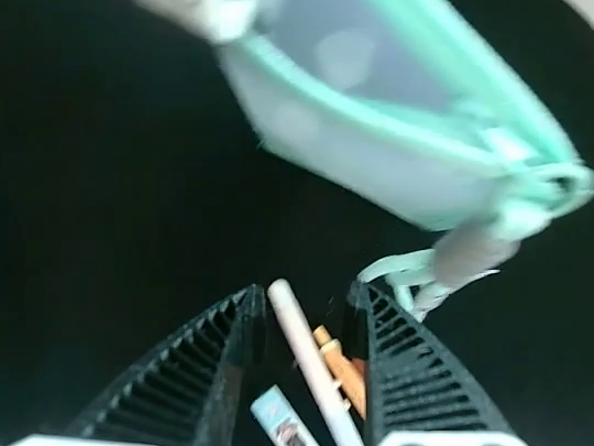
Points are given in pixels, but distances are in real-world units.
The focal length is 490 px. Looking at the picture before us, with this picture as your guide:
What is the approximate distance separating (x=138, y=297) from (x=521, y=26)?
0.351 metres

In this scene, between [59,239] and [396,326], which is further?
[59,239]

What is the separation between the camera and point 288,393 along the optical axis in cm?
28.4

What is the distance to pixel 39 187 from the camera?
0.313 m

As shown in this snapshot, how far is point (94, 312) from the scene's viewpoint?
11.40 inches

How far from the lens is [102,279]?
0.973 feet

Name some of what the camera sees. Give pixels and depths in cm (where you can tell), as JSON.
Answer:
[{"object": "white pen", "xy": [308, 367], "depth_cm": 28.3}, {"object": "pouch", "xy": [378, 123]}]

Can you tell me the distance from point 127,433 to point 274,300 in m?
0.214

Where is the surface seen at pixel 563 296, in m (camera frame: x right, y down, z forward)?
(0.173, 0.048, 0.321)

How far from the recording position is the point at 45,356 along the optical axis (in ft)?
0.913

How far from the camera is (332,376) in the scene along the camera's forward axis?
28.7 cm

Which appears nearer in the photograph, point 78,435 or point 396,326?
point 78,435

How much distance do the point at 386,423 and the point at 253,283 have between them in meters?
0.225

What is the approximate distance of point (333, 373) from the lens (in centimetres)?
28.7

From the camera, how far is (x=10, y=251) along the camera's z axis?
297 millimetres

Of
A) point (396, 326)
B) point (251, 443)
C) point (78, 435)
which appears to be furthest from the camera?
point (251, 443)

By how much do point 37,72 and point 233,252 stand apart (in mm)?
186

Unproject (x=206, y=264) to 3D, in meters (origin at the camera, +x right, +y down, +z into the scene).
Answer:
(-0.056, 0.026, 0.306)
